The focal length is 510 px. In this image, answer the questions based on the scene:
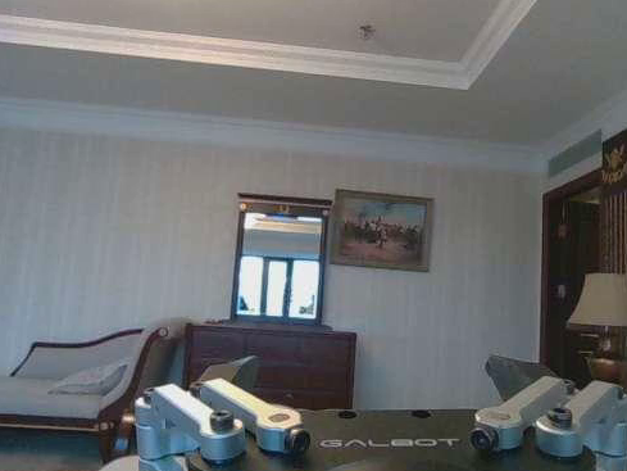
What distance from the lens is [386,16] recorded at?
272.6cm

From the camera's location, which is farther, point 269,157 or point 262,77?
point 269,157

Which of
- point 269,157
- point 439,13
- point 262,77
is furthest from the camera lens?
point 269,157

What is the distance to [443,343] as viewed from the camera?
3910 mm

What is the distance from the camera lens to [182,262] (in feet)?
12.934

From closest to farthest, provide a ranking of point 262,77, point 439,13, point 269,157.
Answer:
point 439,13 → point 262,77 → point 269,157

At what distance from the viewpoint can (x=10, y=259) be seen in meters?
3.905

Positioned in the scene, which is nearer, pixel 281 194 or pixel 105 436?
pixel 105 436

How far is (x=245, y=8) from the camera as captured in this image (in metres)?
2.788

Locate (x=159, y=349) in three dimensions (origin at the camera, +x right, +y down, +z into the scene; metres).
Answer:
(-0.984, 0.734, 3.278)

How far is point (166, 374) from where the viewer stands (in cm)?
356.5

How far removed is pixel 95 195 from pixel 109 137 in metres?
0.470

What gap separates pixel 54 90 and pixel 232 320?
2130 mm

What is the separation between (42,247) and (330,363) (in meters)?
2.348

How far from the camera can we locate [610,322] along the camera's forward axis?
2.548 m

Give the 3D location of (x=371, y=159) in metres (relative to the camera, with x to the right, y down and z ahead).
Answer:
(0.471, -0.616, 4.115)

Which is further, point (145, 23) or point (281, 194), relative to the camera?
point (281, 194)

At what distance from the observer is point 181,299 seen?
3899mm

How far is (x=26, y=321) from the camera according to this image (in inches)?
151.04

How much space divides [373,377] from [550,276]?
161.4cm

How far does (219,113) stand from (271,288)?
1413 mm

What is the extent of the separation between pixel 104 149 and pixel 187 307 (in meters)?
1.400

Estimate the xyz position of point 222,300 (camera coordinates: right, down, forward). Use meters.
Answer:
(-0.695, 0.503, 3.906)
